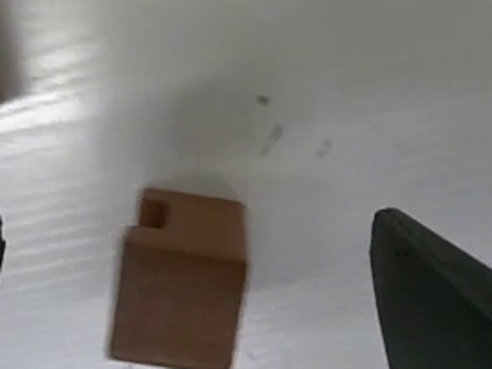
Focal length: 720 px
Input: Does the reddish-brown wood block at (184, 254) surpass 4 cm in width? True or false?
Output: False.
